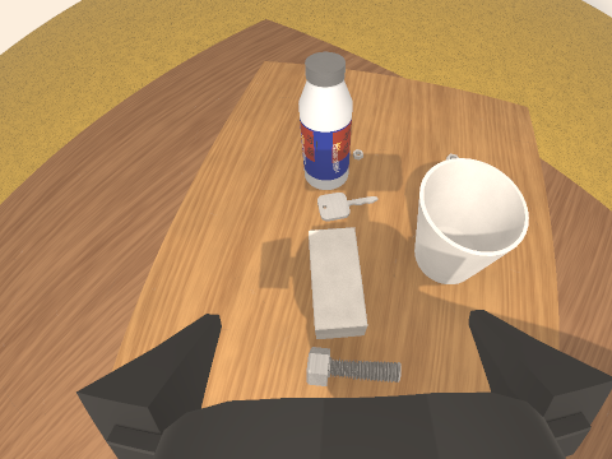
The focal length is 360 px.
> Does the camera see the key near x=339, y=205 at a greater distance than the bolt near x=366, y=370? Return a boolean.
True
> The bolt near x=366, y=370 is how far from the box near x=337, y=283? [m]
Approx. 0.067 m.
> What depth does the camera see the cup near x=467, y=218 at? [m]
Approx. 0.292 m.
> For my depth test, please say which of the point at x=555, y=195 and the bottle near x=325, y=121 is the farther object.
The point at x=555, y=195.
